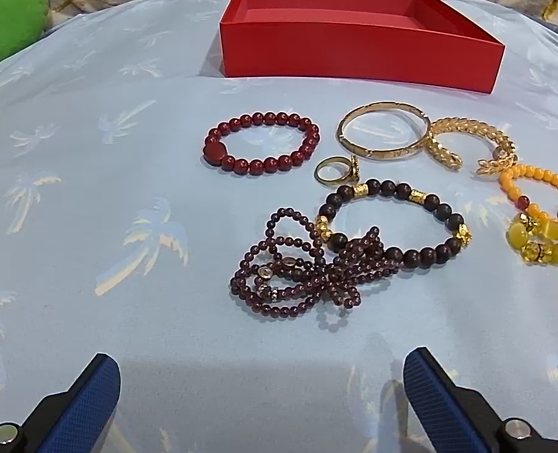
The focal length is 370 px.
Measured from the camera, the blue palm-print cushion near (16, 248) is 6 inches away.
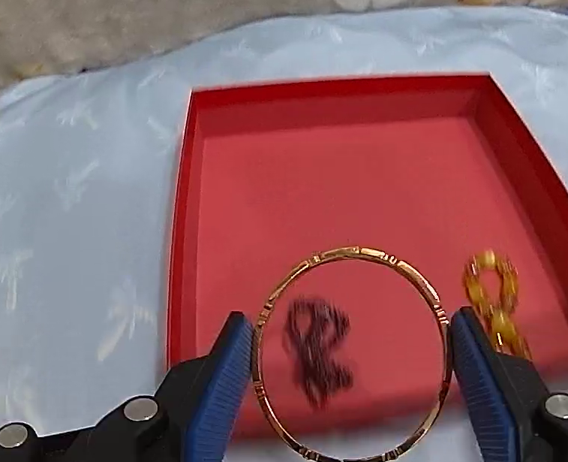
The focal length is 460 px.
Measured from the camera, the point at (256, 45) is 16 inches away.
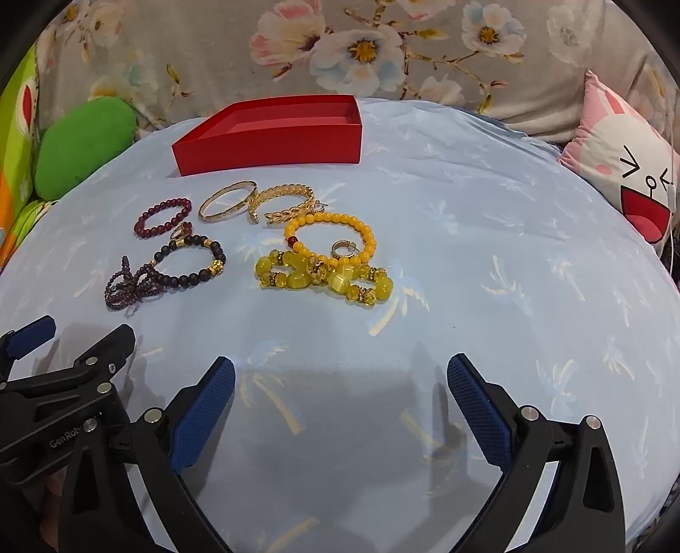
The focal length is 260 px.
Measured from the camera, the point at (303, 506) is 3 inches away.
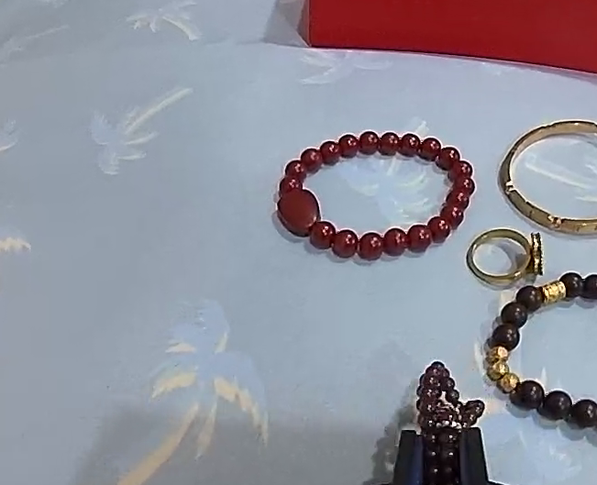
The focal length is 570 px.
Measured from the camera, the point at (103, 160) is 8 inches away.
